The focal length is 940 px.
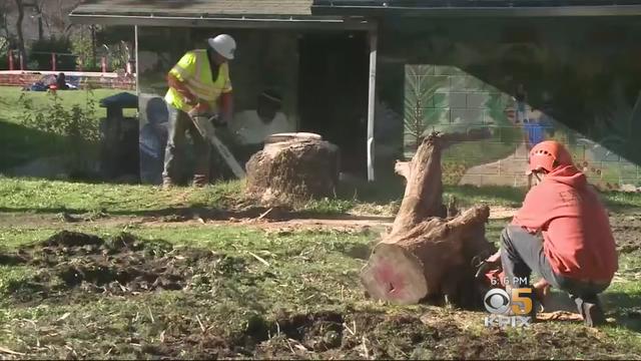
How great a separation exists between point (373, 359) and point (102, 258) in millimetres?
3371

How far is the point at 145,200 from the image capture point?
478 inches

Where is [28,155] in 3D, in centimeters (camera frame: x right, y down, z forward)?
(-501, -42, 1609)

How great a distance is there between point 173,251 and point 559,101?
703 cm

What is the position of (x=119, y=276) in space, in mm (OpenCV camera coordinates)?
(-1558, 742, 7281)

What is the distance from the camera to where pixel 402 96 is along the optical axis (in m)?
13.6

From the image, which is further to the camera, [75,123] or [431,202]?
[75,123]

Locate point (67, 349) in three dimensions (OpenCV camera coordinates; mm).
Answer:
(-1441, 962, 5348)

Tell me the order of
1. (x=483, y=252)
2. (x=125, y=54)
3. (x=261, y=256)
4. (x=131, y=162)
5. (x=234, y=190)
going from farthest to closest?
(x=125, y=54)
(x=131, y=162)
(x=234, y=190)
(x=261, y=256)
(x=483, y=252)

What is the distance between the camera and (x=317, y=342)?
560 centimetres

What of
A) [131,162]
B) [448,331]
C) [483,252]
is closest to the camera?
[448,331]

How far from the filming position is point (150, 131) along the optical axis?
14117 millimetres

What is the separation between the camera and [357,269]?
785cm

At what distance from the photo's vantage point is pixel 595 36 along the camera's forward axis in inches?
511

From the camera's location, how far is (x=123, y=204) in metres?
11.8

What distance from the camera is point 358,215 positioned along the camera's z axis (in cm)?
1116

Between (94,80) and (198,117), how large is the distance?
2137 cm

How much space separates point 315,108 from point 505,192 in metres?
3.72

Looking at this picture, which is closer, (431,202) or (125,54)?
(431,202)

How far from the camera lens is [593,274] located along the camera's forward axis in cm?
606

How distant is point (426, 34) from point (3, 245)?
22.9 ft

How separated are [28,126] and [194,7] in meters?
4.53

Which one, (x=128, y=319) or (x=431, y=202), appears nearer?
(x=128, y=319)
